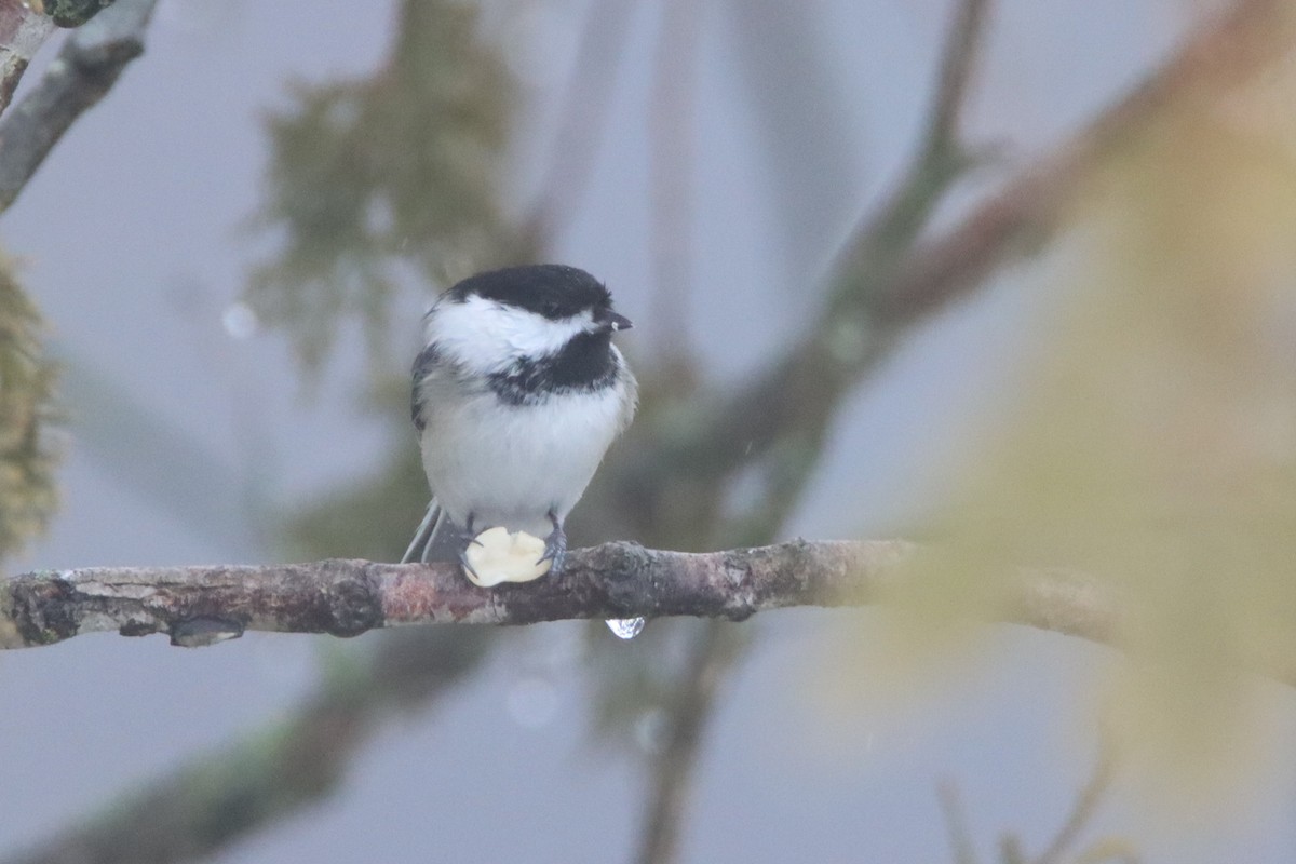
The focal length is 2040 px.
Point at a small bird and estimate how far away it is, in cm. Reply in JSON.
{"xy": [516, 404], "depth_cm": 52.2}
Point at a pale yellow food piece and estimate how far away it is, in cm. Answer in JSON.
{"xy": [505, 557], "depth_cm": 43.5}
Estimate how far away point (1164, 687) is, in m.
0.263
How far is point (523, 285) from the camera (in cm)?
52.6
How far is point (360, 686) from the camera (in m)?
0.603
